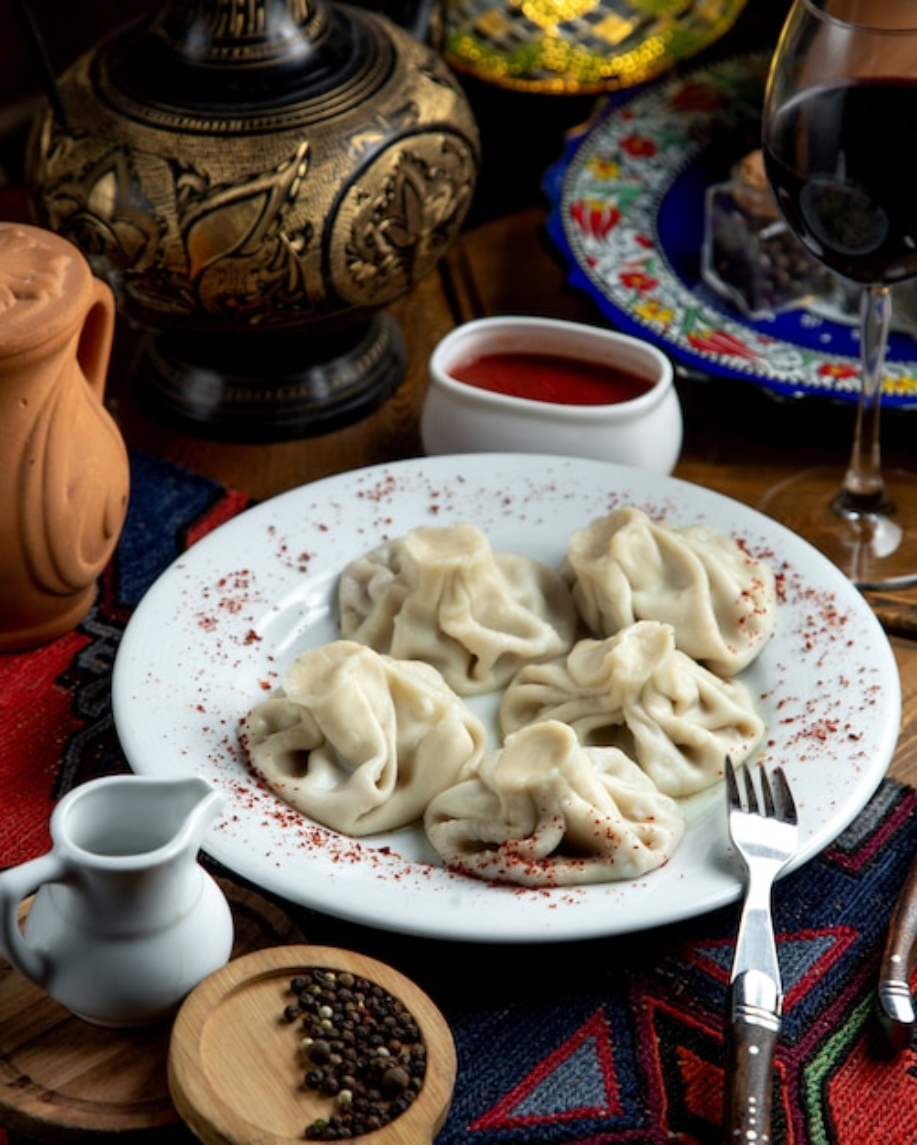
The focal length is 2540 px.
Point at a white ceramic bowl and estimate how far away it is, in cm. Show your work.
Location: (551, 419)
Edges: (431, 385), (679, 412)
Apparent span = √((679 - 431)² + (412 - 385)²) = 249 px
Actual span ≈ 10.2 cm
Distance from the camera = focal length · actual span / apparent span = 2540 · 10.2 / 249 = 104.0 cm
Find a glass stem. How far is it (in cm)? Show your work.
Location: (868, 414)
Edges: (861, 514), (877, 286)
Apparent span = √((877 - 861)² + (514 - 286)²) = 229 px
Actual span ≈ 9.2 cm
Distance from the camera = focal length · actual span / apparent span = 2540 · 9.2 / 229 = 102.0 cm
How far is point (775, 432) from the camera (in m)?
1.097
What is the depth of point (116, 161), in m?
1.016
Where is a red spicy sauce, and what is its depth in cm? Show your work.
Location: (550, 379)
Edges: (449, 368), (650, 388)
Apparent span = √((650 - 449)² + (388 - 368)²) = 202 px
Actual span ≈ 8.4 cm
Distance from the camera = focal length · actual span / apparent span = 2540 · 8.4 / 202 = 105.6 cm
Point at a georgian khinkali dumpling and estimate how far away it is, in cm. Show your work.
Location: (641, 706)
Edges: (518, 674), (760, 738)
Apparent span = √((760 - 518)² + (738 - 674)²) = 250 px
Actual span ≈ 8.9 cm
Distance from the camera = focal length · actual span / apparent span = 2540 · 8.9 / 250 = 90.4 cm
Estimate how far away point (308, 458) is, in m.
1.093
